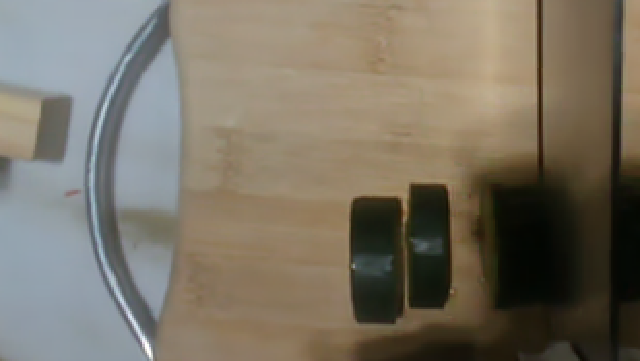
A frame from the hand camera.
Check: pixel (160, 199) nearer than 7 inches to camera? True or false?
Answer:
False
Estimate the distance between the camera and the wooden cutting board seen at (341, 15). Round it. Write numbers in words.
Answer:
Eleven inches
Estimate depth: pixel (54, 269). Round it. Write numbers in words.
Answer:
Thirteen inches
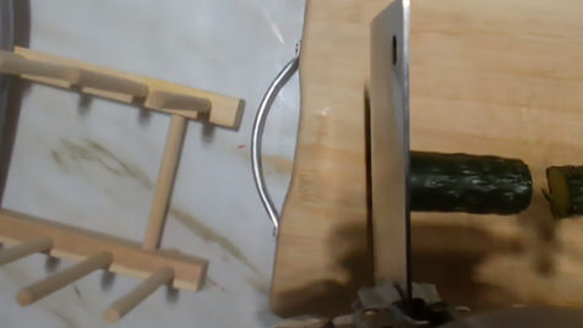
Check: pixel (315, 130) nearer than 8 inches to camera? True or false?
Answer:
False
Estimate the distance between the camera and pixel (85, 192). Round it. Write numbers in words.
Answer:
Fifteen inches
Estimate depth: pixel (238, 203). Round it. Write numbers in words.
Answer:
Fifteen inches
